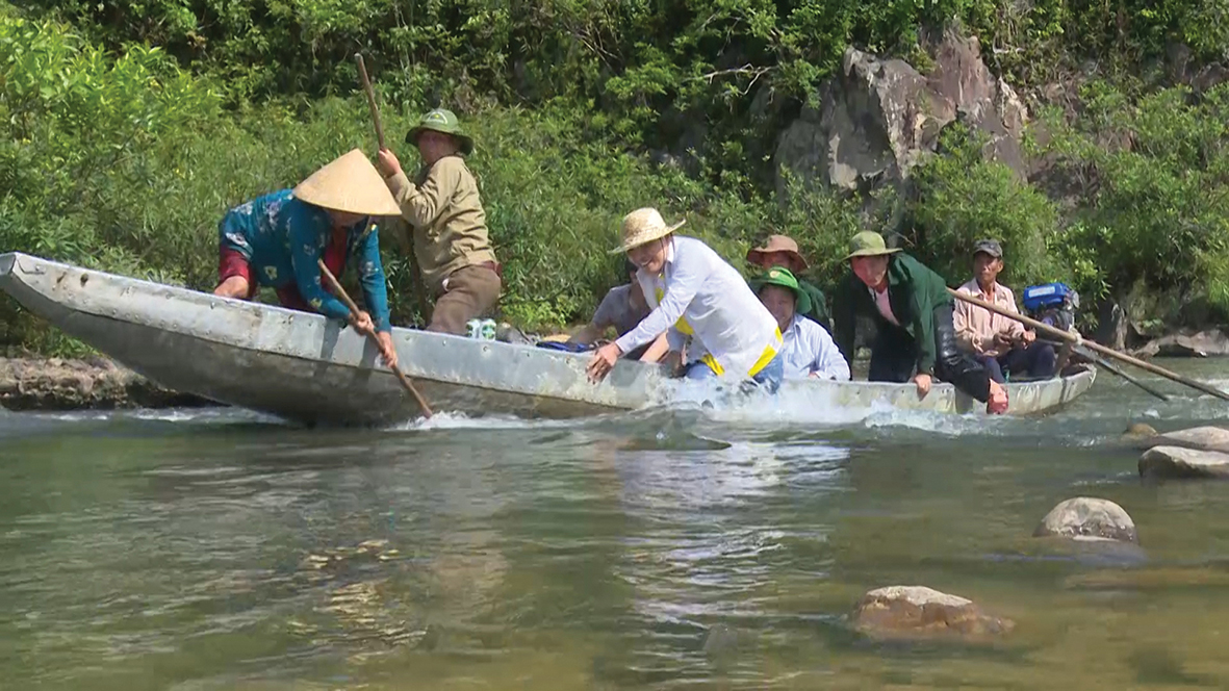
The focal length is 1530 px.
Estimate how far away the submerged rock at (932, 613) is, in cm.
368.0
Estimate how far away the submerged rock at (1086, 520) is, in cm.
485.9
